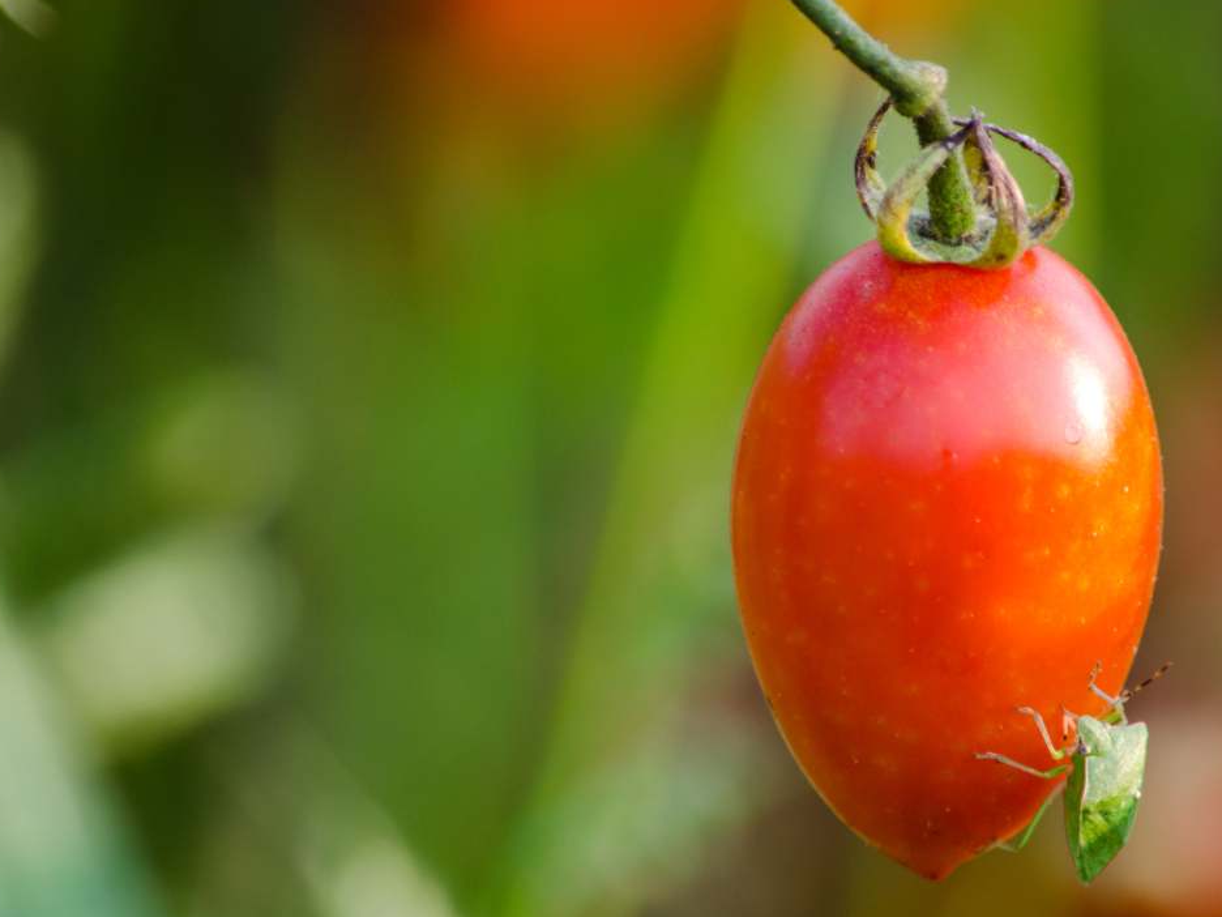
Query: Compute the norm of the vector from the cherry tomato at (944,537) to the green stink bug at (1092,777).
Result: Roughly 2.6cm in a straight line.
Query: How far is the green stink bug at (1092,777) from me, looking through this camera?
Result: Its depth is about 19.4cm.
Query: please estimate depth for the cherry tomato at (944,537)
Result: Depth: 17.8cm.
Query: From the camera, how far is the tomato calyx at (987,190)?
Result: Somewhere near 18.3cm.
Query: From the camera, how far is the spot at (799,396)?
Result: 18.2cm from the camera.
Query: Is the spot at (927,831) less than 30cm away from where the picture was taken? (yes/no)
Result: yes
